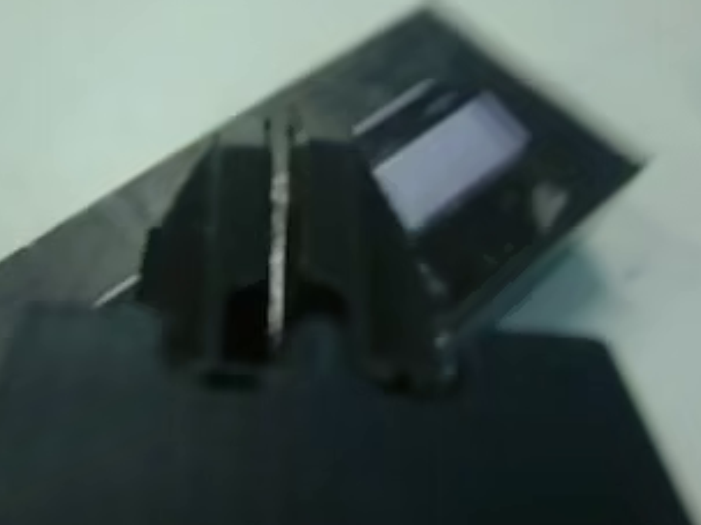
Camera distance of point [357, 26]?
Point [357, 26] sits about 18.4 cm away.
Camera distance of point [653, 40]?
Point [653, 40] sits about 19.2 cm away.
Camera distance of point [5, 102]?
Point [5, 102] sits about 15.7 cm away.
